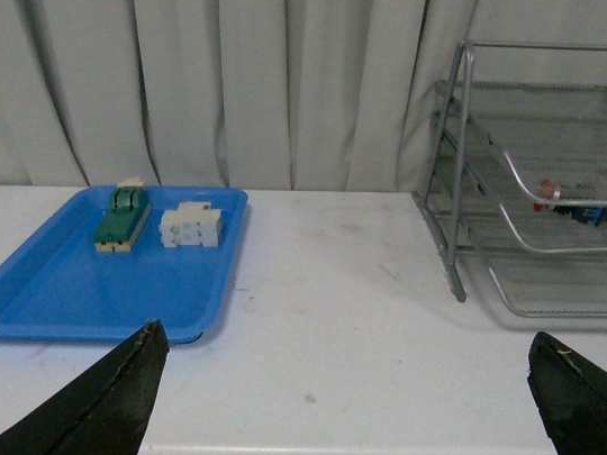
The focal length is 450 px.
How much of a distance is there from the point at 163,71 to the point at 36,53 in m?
0.182

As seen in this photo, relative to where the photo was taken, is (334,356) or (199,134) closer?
(334,356)

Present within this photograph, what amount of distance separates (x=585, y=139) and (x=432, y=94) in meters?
0.238

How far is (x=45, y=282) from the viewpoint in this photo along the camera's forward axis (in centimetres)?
53.9

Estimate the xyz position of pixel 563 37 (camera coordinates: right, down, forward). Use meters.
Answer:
(0.356, -0.260, 0.614)

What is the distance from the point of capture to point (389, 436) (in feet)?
1.223

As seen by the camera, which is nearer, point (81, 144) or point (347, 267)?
point (347, 267)

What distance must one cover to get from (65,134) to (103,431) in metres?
0.738

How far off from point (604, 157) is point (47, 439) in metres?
0.742

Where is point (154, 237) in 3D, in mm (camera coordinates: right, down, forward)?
(-208, 14, 626)

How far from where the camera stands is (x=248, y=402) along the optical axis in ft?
1.308

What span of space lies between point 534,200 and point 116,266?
480mm

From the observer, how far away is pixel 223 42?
24.09 inches

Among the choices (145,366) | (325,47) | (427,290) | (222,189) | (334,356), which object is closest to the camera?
(145,366)

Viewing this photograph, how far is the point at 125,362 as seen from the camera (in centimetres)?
8.2

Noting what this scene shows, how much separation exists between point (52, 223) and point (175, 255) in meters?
0.172

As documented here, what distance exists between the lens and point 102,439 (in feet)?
0.245

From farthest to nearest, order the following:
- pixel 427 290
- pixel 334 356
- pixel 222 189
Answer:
pixel 222 189, pixel 427 290, pixel 334 356

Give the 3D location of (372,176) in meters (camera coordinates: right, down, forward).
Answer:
(0.112, -0.082, 0.734)

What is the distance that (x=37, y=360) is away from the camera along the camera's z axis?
44.2cm

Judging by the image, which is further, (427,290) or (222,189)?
(222,189)

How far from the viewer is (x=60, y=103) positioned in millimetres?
680

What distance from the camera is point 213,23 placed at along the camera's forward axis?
0.604m
